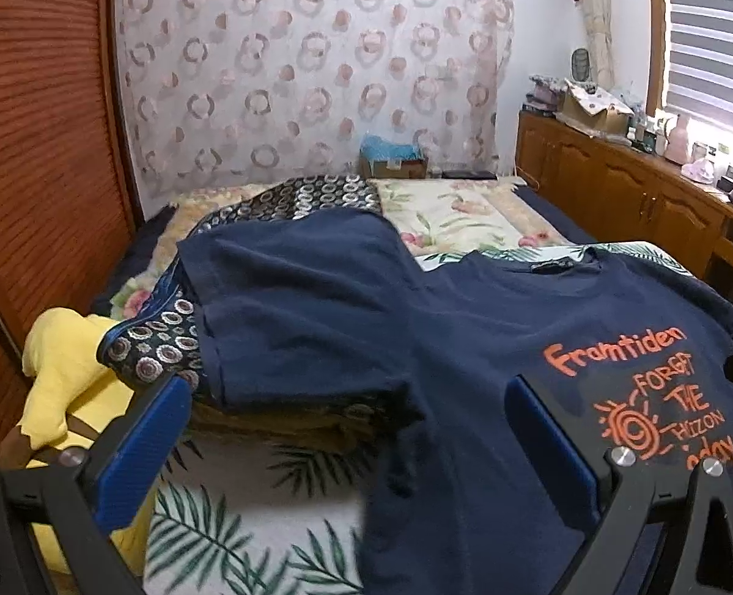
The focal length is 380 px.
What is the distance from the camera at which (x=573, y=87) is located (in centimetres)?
154.4

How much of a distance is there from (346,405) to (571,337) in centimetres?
24.6

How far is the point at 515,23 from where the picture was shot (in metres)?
1.70

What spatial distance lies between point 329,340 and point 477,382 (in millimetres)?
117

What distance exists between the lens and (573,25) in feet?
5.64

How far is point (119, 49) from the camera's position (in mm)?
1372

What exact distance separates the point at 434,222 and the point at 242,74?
4.452 feet

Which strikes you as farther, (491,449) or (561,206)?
(561,206)

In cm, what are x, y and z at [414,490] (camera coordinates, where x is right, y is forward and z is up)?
(2.8, 19.2, -11.0)

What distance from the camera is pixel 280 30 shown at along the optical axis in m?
1.56

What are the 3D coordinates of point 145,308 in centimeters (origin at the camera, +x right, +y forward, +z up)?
(-15.6, 23.4, -1.1)

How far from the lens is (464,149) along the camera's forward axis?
2076 mm

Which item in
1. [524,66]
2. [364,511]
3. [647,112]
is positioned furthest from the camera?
[524,66]

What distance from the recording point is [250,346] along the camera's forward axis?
0.21 meters

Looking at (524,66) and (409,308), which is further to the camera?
(524,66)

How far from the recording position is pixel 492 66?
1.83 meters

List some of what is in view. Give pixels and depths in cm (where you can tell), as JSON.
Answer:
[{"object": "leaf-print sheet", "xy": [255, 533], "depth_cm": 18.7}, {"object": "dark patterned pillow", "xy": [157, 350], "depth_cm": 19.4}, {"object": "navy T-shirt", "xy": [475, 350], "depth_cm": 30.1}, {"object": "yellow plush toy", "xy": [59, 380], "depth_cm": 32.0}, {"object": "slatted wardrobe", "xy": [16, 136]}]

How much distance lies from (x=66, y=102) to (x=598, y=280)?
45.33 inches
